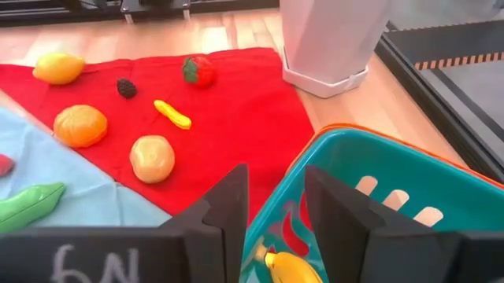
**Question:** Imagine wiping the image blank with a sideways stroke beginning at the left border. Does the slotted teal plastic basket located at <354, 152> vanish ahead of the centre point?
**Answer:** No.

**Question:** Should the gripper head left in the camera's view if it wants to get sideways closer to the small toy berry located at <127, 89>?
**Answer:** Yes.

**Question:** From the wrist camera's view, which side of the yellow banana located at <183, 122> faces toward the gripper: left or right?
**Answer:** Right.

